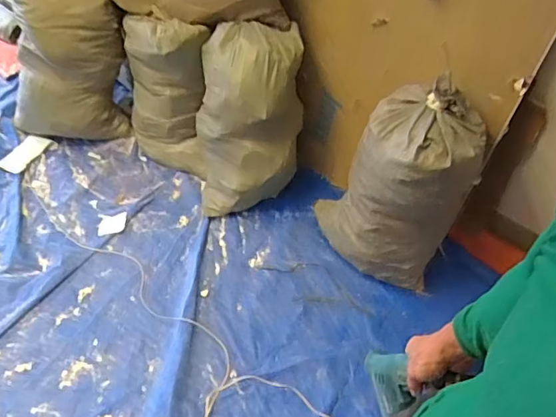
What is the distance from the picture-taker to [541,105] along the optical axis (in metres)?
1.43

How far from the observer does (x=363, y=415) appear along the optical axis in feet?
4.73

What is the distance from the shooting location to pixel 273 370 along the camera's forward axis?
5.010ft

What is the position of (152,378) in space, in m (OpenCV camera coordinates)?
(-0.360, 0.487, 1.501)

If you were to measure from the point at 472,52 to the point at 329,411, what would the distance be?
1035mm

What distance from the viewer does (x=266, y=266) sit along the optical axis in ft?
5.59

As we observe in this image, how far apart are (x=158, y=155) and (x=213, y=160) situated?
304mm

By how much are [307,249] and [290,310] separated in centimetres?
22.5

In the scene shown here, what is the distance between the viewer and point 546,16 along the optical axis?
1260 millimetres

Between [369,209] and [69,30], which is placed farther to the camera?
[69,30]

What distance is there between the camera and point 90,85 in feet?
6.03

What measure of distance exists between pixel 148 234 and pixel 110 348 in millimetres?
400

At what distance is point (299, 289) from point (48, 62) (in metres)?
1.13

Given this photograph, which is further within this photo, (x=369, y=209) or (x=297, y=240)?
(x=297, y=240)

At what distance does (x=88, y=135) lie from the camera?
1992 mm

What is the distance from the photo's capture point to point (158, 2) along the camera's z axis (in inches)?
65.79

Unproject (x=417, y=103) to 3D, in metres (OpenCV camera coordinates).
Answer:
(0.369, -0.276, 1.373)

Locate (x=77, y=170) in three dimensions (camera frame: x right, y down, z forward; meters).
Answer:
(-0.736, -0.141, 1.932)

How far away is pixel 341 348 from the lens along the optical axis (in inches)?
61.25

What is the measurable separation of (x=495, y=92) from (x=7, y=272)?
1.55m
